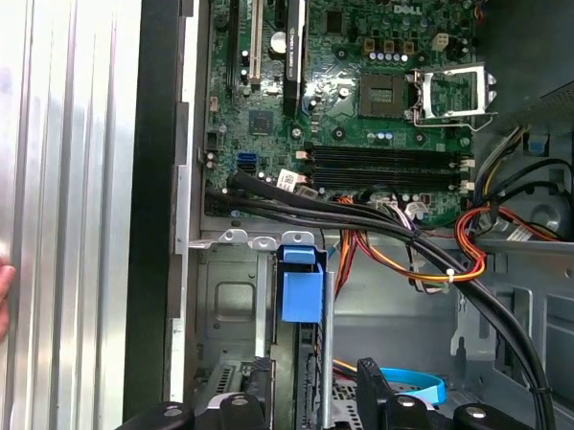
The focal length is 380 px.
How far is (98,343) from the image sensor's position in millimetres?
347

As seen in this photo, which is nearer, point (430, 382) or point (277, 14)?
point (430, 382)

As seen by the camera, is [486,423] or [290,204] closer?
[486,423]

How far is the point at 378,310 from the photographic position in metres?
0.356

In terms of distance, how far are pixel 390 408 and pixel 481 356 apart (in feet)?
0.801

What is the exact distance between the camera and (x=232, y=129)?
1.117ft

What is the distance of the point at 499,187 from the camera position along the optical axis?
334 millimetres

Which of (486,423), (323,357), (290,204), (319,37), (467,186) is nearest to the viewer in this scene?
(486,423)

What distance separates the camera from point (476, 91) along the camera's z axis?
1.104 feet

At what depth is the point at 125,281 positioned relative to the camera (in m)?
0.348

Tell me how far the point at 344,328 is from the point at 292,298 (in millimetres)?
175

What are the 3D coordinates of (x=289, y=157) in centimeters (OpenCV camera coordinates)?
(0.3, -5.1, 34.1)

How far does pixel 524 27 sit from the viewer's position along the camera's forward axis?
0.951ft

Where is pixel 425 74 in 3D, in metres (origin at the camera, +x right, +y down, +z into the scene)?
(0.126, -0.128, 0.342)

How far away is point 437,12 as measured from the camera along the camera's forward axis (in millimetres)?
353

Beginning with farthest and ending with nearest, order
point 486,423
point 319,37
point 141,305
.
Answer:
1. point 319,37
2. point 141,305
3. point 486,423

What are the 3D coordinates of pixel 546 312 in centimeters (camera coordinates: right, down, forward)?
(17.1, 6.4, 24.3)

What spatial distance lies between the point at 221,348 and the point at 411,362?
179mm

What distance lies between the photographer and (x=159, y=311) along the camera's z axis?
0.591ft

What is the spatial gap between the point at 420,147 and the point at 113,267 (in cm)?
30.3

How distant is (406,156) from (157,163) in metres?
0.235

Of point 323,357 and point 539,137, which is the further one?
point 539,137

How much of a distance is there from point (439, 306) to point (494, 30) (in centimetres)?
25.5
